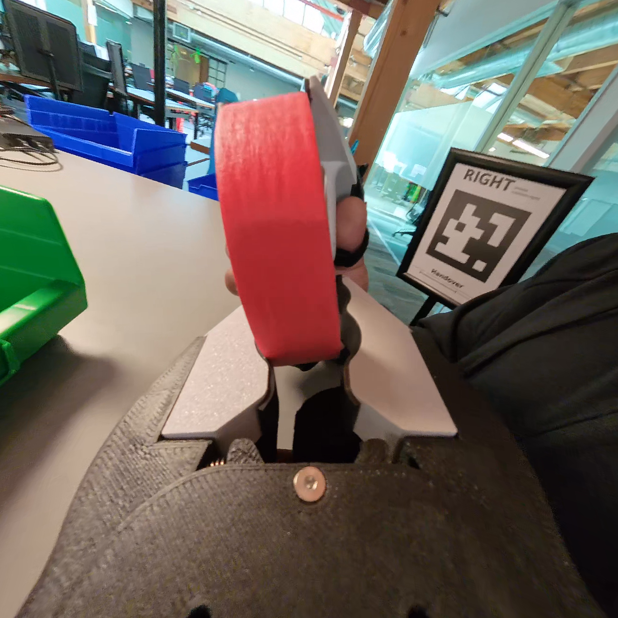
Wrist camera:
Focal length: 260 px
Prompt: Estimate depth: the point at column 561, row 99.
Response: I'd estimate 294.3cm.

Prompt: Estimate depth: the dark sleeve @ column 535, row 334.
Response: I'd estimate 24.2cm.

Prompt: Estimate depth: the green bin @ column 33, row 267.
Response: I'd estimate 17.5cm.

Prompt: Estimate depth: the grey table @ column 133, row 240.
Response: I'd estimate 33.9cm.

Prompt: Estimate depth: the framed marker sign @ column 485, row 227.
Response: I'd estimate 53.3cm.

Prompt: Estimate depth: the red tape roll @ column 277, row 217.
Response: I'd estimate 6.6cm.

